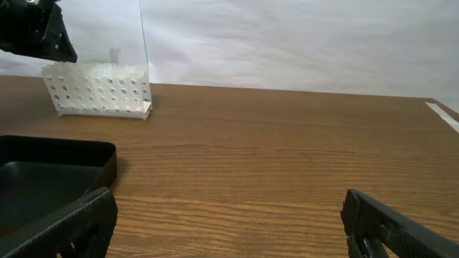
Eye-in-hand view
Tell which is farther away: the plain white sheet near 361,46 or the white perforated rack.
[1] the plain white sheet
[2] the white perforated rack
-> [1] the plain white sheet
How much is the width of the white perforated rack?
[1] 72 millimetres
[2] 102 millimetres
-> [2] 102 millimetres
What does the white perforated rack measure lengthwise?
[1] 105 millimetres
[2] 193 millimetres
-> [2] 193 millimetres
